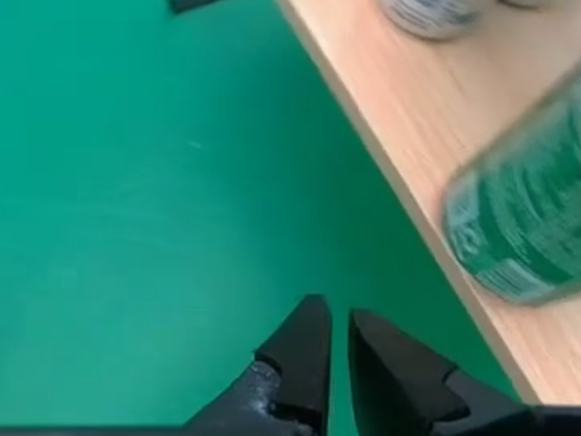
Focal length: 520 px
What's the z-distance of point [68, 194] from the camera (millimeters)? ~326 millimeters
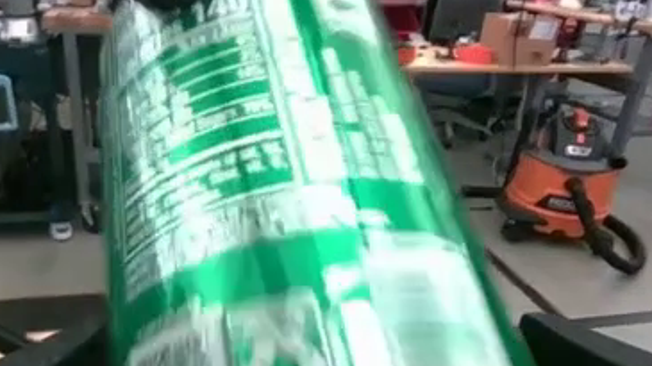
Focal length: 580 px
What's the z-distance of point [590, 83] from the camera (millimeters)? ~3521 millimeters
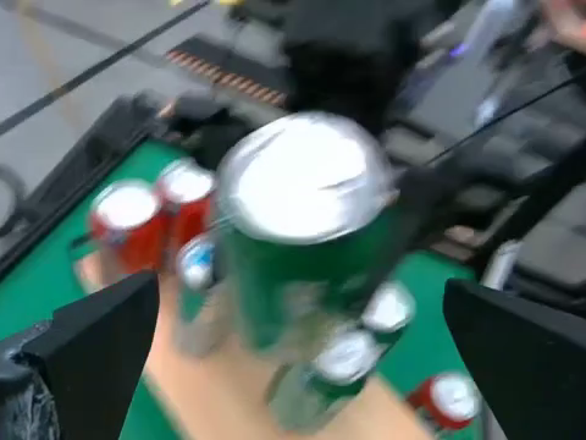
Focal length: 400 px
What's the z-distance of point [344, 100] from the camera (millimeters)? ~202 millimeters
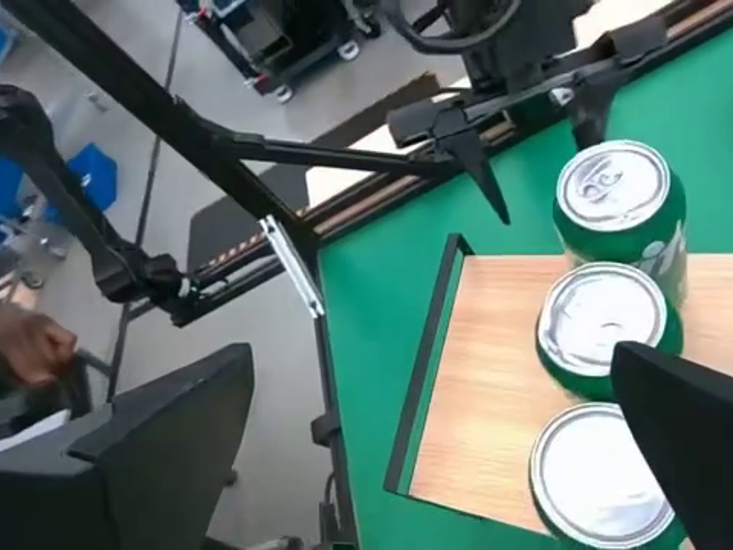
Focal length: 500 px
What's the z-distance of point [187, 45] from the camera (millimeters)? ~3996 millimeters
